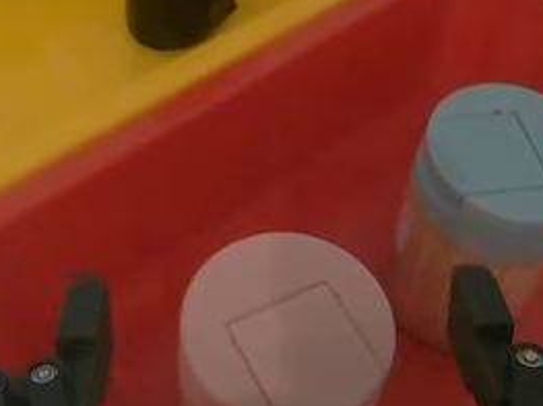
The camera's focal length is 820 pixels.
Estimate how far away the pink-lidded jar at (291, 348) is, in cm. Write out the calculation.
Real span ~ 5.0 cm
Edges: (178, 348), (395, 348)
Span in pixels = 395 - 178 = 217 px
Distance from the camera = focal length * real span / span in pixels = 820 * 5.0 / 217 = 18.9 cm
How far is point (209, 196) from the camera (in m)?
0.28
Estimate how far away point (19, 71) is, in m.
0.35
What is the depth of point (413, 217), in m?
0.24
